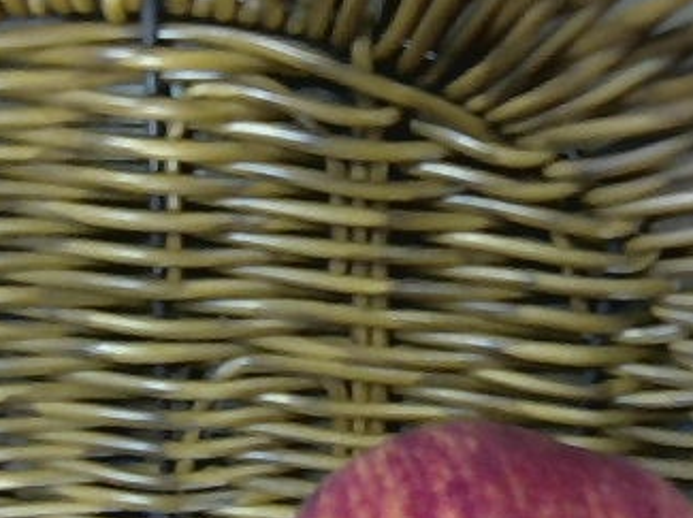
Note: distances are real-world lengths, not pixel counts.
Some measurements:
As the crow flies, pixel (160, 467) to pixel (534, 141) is 9.1 centimetres.
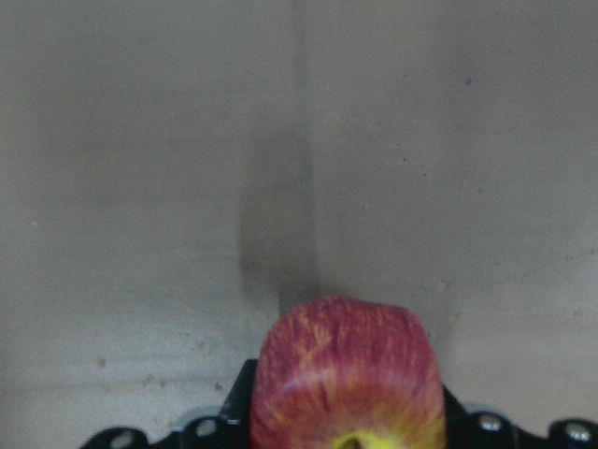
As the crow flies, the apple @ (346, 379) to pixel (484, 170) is 10.1 centimetres.
